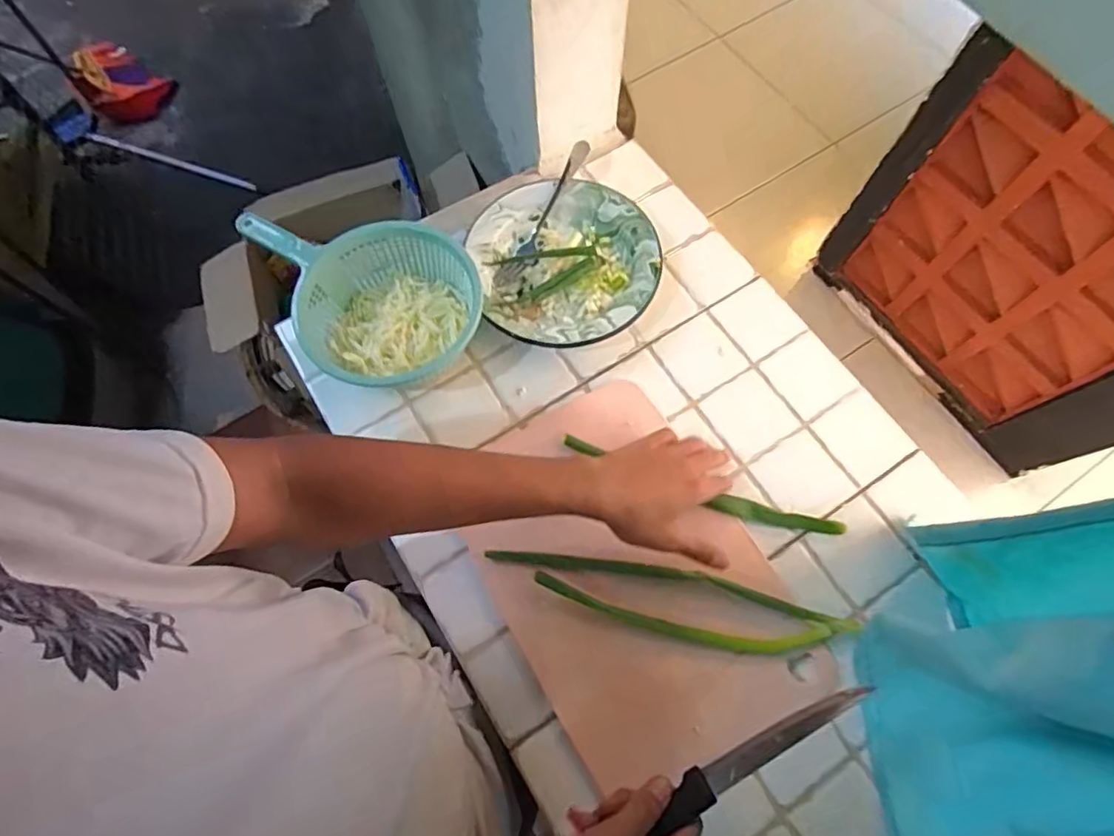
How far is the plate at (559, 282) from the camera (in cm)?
64.4
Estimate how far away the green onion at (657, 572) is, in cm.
52.1
